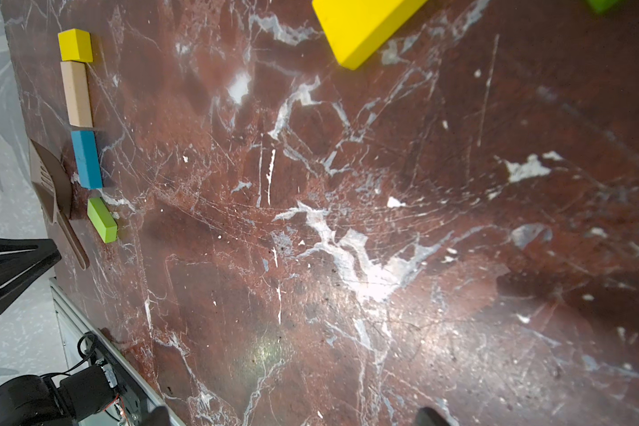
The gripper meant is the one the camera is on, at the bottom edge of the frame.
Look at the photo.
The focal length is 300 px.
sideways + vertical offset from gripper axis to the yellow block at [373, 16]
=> Right by 3.1 cm / up by 11.1 cm.
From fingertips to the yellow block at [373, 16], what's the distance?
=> 14.1 cm.
